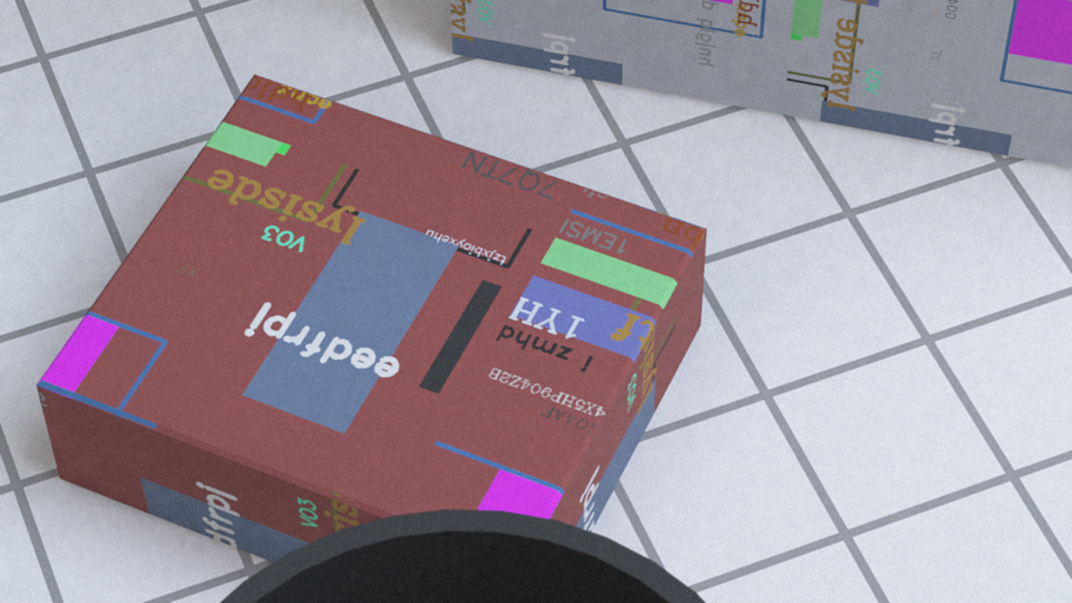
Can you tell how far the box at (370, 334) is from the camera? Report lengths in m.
0.442 m
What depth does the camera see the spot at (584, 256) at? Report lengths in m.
0.451 m
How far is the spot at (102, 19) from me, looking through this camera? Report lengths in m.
0.523 m
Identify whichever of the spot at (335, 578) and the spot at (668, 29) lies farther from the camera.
the spot at (668, 29)
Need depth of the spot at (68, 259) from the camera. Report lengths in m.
0.488 m
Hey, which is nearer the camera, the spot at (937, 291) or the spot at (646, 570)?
the spot at (646, 570)
